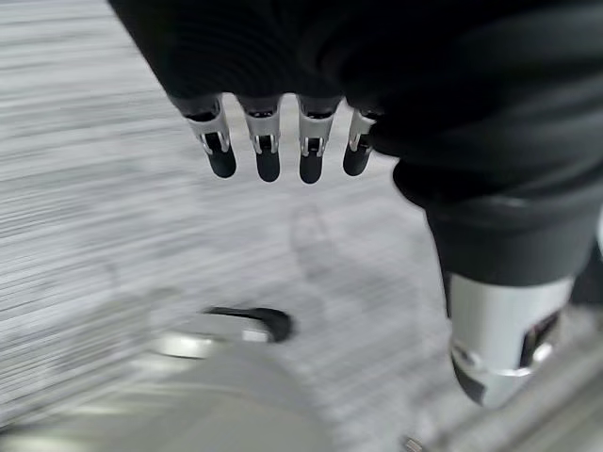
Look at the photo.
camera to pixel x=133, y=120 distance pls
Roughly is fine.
23 inches
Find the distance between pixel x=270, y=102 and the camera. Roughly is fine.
4 inches
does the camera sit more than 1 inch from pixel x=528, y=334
yes
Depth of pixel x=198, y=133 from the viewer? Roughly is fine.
6 inches
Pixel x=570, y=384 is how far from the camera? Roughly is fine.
33 inches
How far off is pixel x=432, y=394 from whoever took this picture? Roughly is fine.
27 inches
